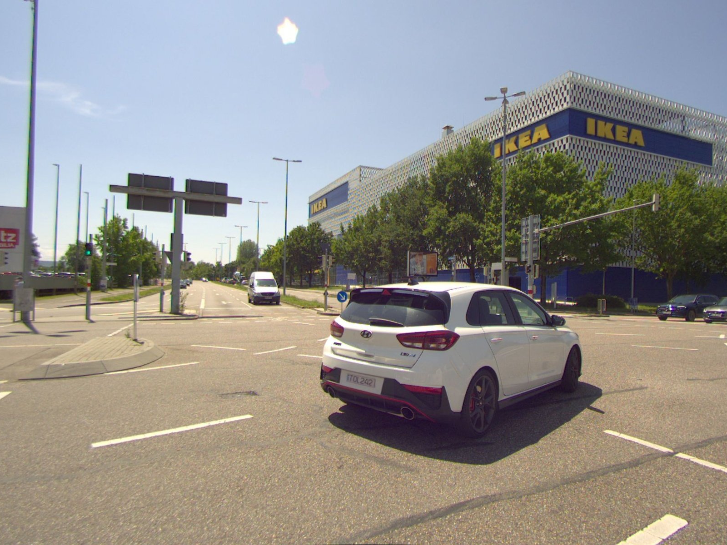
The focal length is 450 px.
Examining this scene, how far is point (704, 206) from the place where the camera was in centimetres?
4018

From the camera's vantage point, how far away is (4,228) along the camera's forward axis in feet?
98.6

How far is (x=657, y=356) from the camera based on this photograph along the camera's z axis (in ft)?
30.1

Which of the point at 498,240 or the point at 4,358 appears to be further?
the point at 498,240

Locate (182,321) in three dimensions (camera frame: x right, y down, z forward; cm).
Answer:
(-654, 172, 1631)

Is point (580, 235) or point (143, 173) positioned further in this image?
point (580, 235)

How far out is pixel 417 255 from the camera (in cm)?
5195

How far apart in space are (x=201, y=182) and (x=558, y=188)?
35.1 metres

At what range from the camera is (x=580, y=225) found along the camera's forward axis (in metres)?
40.6

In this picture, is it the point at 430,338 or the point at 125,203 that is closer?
the point at 430,338

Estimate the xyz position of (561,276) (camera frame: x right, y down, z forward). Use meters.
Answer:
(25.98, 0.56, 58.16)

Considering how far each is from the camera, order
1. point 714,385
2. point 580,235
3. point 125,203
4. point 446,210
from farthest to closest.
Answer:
1. point 446,210
2. point 580,235
3. point 125,203
4. point 714,385

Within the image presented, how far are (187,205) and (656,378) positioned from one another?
72.6 ft

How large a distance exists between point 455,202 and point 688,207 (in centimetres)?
2459

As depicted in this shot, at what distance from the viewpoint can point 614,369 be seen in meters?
7.50

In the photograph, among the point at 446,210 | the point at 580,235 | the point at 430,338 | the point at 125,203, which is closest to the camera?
the point at 430,338

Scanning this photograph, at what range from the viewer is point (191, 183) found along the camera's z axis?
23666mm

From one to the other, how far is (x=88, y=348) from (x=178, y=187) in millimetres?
16794

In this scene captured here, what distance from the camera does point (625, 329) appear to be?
1490 cm

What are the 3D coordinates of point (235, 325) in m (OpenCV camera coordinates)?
(-4.23, 1.68, 14.90)

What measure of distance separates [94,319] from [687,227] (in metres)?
47.0

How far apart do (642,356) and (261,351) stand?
25.8 ft

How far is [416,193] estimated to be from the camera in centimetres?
6388
